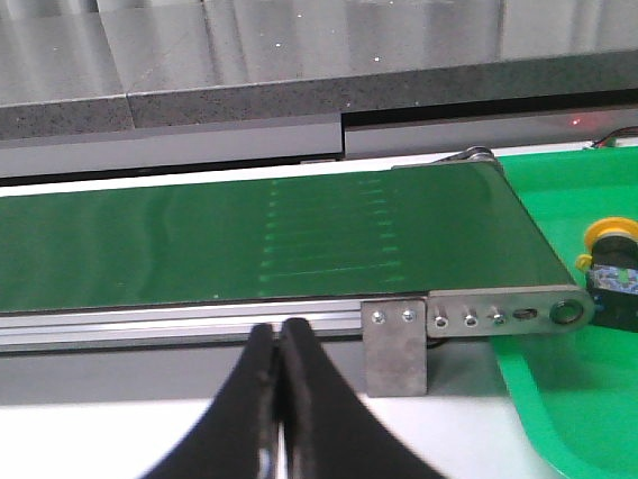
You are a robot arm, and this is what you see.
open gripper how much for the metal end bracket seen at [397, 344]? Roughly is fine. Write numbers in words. thirty-three millimetres
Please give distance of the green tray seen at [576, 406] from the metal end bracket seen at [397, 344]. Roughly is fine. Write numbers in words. one hundred millimetres
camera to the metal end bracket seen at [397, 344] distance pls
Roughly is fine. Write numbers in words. three hundred two millimetres
